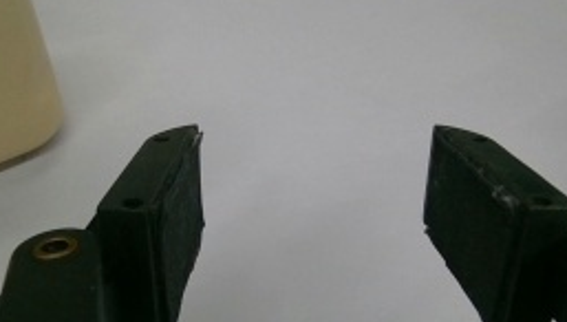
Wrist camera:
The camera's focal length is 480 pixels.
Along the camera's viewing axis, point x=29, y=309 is 0.060 meters out.
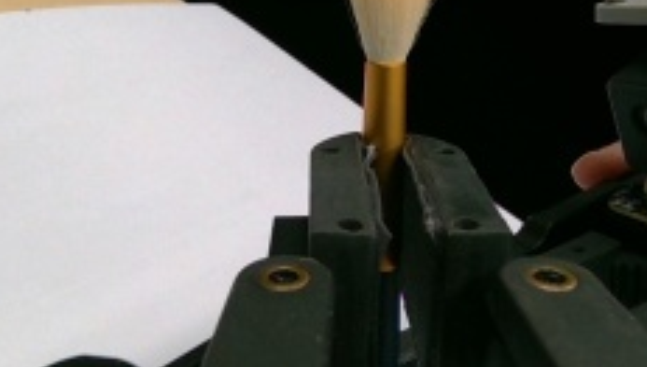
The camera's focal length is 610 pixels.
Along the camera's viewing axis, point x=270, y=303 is 0.070 meters out.
